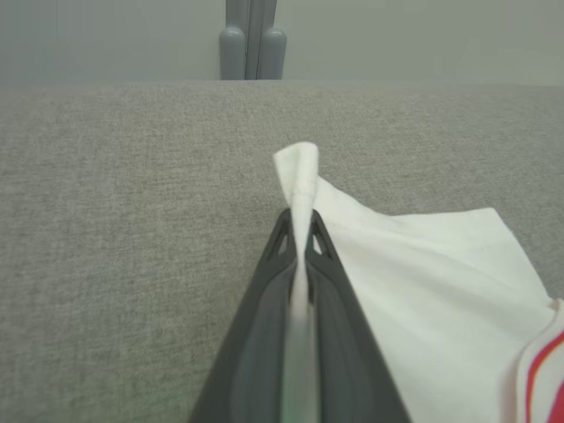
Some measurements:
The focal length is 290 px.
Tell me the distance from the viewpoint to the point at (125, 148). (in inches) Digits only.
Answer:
5.6
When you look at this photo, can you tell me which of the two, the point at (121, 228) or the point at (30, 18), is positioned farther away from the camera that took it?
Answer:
point at (30, 18)
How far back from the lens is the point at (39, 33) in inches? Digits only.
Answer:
14.0
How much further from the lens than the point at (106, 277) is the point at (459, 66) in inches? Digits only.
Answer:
17.3
